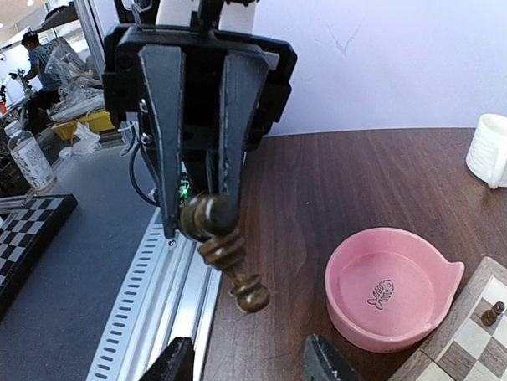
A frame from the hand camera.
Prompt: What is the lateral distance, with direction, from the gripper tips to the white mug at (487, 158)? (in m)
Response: The left-right offset of the white mug at (487, 158) with respect to the end effector is 0.365 m right.

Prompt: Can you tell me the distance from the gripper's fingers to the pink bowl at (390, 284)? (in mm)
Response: Measured at the fingertips, my distance to the pink bowl at (390, 284) is 223 mm.

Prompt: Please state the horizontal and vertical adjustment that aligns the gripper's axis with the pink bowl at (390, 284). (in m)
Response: To center the pink bowl at (390, 284) on the tool axis, the gripper moves 0.147 m right and 0.096 m down.

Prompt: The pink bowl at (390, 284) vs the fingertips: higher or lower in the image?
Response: In the image, the pink bowl at (390, 284) appears higher than the fingertips.

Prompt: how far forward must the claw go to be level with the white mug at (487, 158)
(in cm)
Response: Along the gripper's pointing direction, the white mug at (487, 158) lies ahead of the fingertips by 25.5 cm.

